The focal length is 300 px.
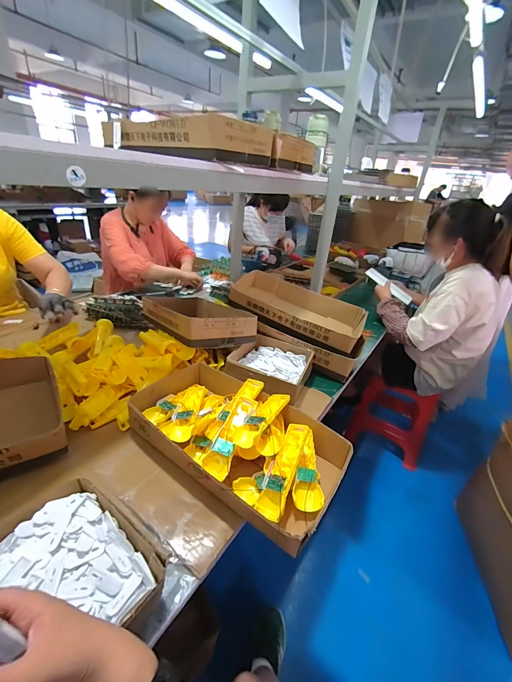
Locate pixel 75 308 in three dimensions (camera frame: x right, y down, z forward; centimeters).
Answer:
(-53.4, -9.5, 89.4)

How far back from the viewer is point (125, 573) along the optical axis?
0.40 m

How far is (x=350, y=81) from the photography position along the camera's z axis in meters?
0.97

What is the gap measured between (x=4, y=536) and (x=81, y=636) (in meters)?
0.25

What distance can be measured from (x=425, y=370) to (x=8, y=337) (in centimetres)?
150.9

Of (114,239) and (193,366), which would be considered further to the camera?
(114,239)

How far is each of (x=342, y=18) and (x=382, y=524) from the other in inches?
79.67

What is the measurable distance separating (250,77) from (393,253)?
141.5 centimetres

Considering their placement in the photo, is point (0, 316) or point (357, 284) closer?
point (0, 316)

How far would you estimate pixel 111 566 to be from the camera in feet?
1.31

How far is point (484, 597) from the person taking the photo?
3.531 feet

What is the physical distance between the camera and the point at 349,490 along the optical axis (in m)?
1.42

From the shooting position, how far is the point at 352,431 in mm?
1581

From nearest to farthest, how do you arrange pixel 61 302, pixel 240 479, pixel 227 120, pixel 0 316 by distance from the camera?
pixel 240 479 → pixel 227 120 → pixel 61 302 → pixel 0 316

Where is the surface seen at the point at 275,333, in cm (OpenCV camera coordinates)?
(5.9, -2.3, 93.8)

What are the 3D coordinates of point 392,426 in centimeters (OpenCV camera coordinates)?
(69.2, 43.2, 153.4)

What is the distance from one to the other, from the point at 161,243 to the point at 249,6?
974 mm

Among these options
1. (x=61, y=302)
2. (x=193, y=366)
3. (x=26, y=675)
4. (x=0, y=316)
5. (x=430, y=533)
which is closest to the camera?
(x=26, y=675)

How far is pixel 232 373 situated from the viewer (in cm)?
80.9

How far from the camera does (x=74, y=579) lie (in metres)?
0.38

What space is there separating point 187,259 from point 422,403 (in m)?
1.39

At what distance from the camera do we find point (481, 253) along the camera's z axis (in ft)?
3.71

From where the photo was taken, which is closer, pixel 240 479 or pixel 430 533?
pixel 240 479
